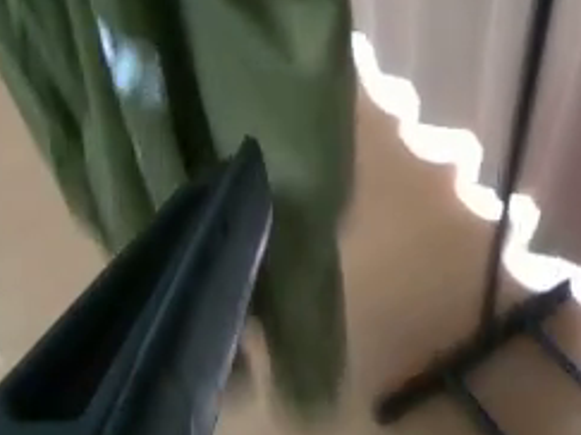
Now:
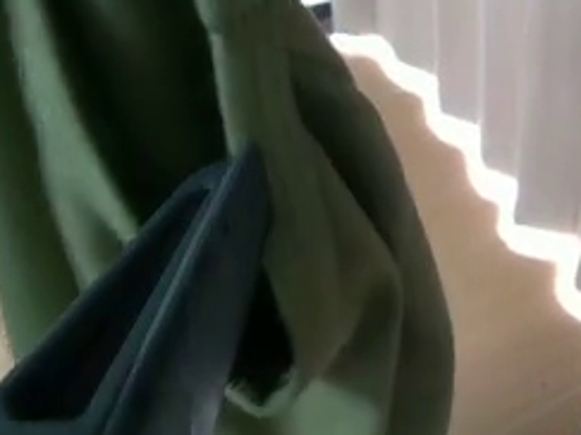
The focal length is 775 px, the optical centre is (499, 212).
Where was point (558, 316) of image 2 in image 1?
[459, 213]
